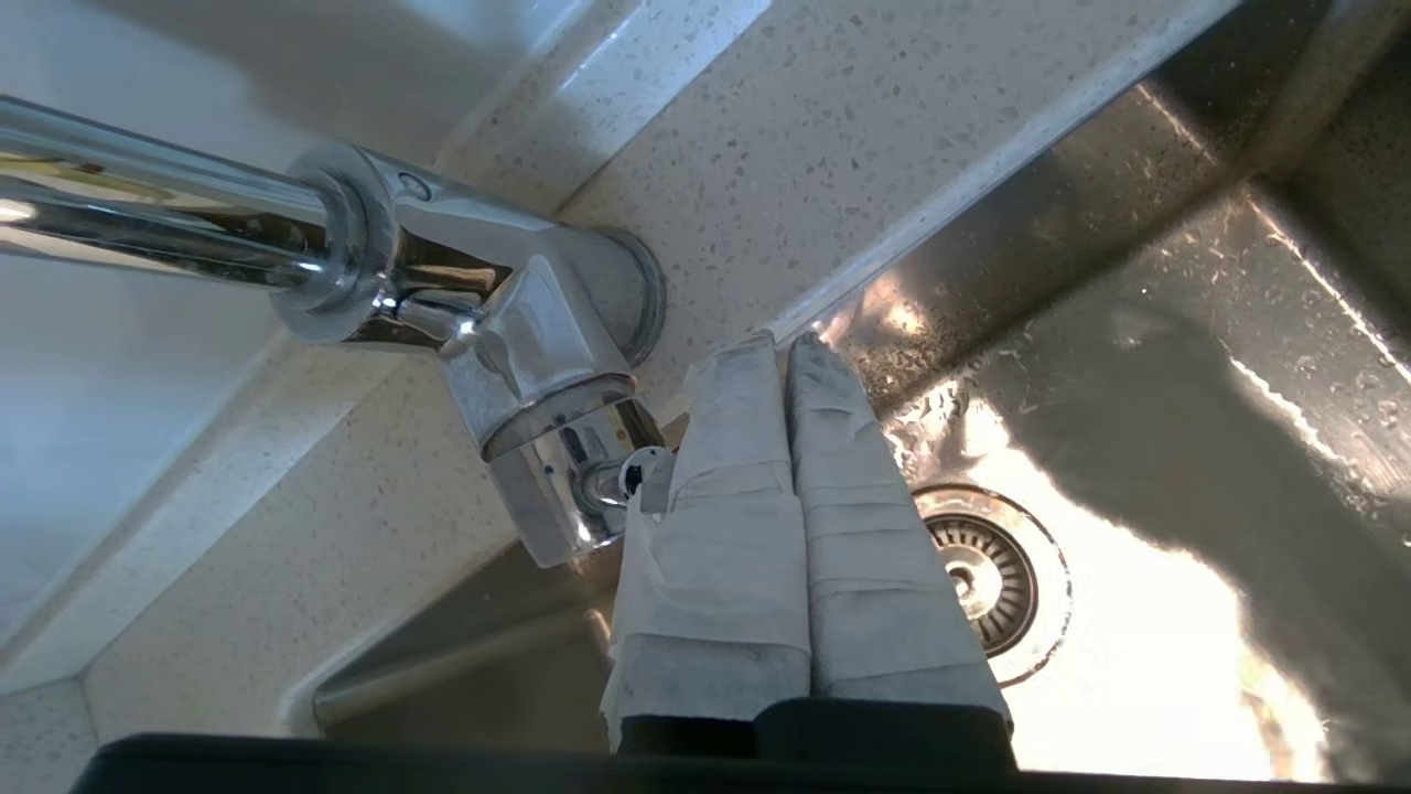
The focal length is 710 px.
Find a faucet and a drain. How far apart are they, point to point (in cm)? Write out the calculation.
Faucet: at (512, 321), depth ≈ 18.6 cm
Drain: at (997, 549), depth ≈ 40.4 cm
Difference across the image ≈ 24.1 cm
Depth difference = 40.4 - 18.6 = 21.8 cm
Straight-line distance = √(difference across the image² + depth difference²) = √(24.1² + 21.8²) = 32.5 cm
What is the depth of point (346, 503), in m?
0.320
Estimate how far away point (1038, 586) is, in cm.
39.3
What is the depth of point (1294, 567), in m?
0.341
